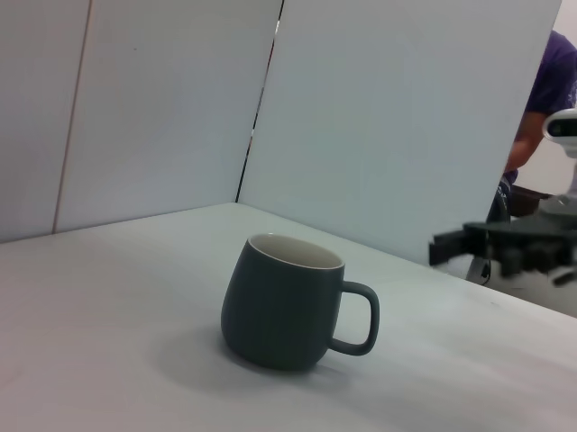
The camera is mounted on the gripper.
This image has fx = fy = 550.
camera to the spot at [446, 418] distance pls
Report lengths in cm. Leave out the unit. 41.7
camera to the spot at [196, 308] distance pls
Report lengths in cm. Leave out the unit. 50.1
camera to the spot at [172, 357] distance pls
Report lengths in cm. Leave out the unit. 40.6
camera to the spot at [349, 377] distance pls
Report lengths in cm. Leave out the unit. 44.2
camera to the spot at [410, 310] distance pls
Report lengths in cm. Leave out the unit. 63.7
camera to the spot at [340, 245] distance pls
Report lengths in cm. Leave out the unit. 87.1
